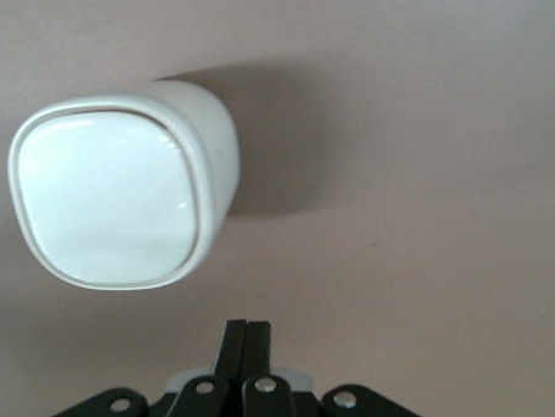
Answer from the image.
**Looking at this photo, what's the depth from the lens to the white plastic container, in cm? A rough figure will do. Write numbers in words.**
Thirty centimetres

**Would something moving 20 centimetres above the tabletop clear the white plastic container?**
Yes

